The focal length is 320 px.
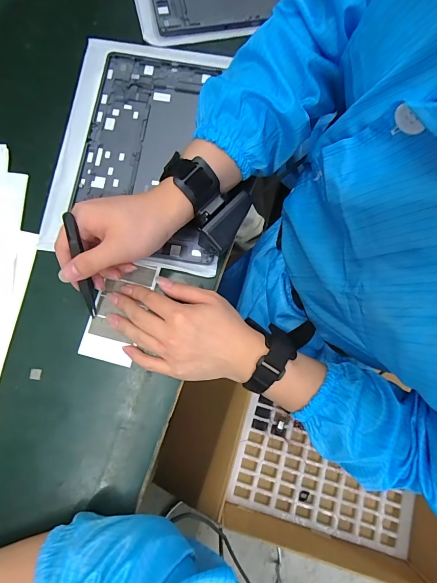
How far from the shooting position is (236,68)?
32.6 centimetres

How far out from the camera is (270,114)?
0.32m

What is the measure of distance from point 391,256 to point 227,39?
39.0 centimetres

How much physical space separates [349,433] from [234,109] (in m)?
0.32

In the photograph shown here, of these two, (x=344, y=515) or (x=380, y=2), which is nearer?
(x=380, y=2)

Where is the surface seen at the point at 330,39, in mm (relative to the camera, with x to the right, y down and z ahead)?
(97, -218, 286)

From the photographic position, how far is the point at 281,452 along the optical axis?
2.813 feet

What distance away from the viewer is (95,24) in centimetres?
43.6

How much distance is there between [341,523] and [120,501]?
30.45 inches

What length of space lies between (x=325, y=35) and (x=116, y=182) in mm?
250

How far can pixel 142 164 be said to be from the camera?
0.39m

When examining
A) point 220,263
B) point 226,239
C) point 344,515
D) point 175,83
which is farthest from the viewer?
point 344,515

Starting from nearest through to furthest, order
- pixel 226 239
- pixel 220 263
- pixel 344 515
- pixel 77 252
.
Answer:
pixel 77 252 → pixel 226 239 → pixel 220 263 → pixel 344 515

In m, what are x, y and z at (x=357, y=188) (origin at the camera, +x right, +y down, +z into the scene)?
(0.098, -0.072, 0.228)

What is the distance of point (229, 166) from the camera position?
32.3cm

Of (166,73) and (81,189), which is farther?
(166,73)

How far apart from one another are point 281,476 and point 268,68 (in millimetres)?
882

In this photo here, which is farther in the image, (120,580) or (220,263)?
(220,263)

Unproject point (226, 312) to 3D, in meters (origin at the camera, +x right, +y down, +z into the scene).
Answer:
(0.008, 0.022, 0.326)

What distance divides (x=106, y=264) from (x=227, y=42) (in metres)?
0.35

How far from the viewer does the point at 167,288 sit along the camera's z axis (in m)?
0.34

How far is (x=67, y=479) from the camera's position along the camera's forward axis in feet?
1.00

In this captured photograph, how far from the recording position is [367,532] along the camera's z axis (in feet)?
2.66
